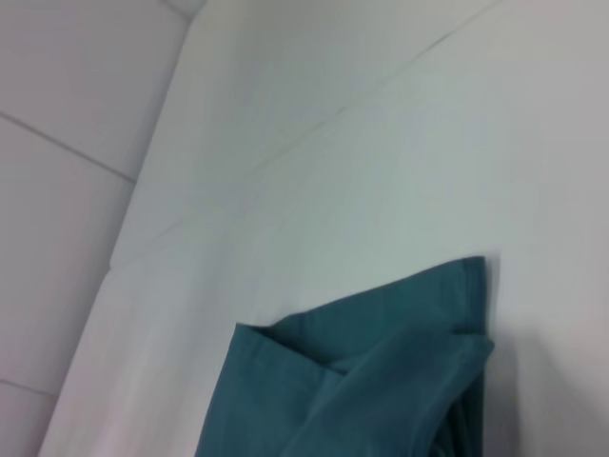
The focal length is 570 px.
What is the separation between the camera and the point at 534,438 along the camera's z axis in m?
0.258

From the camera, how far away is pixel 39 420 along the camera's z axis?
91.1cm

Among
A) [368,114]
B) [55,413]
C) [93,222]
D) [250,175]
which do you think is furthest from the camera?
[93,222]

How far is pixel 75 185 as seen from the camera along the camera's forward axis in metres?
1.016

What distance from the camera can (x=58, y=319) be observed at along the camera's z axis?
95.7 cm

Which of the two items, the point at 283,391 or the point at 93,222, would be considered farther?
the point at 93,222

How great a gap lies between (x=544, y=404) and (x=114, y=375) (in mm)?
588

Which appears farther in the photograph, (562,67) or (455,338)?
(562,67)

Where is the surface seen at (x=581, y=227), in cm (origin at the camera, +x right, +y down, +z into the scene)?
(13.3, -0.2, 28.6)

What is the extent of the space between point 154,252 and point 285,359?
44.5 cm

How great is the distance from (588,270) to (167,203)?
682mm

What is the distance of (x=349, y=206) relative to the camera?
462 mm

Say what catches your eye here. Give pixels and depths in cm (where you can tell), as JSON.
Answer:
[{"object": "worktop", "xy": [381, 153], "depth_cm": 45.9}, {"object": "shirt", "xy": [371, 382]}]

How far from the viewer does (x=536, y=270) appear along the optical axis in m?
0.296

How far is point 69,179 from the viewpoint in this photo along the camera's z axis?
1.013m

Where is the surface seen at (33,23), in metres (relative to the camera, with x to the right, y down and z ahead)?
(-0.483, -0.364, 1.017)

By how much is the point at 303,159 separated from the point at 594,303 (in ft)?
1.137

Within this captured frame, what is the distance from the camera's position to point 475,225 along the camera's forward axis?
34.4cm
